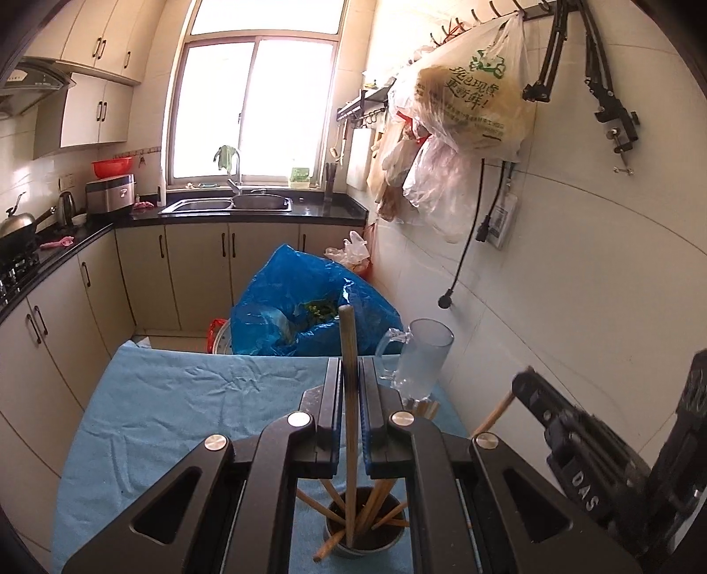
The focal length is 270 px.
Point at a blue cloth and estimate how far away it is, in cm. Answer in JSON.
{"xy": [155, 403], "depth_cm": 35.9}
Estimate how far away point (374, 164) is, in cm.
106.0
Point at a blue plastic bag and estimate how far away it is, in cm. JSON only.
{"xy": [271, 319], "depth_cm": 72.9}
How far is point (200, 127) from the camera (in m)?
1.433
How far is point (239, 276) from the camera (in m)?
1.380
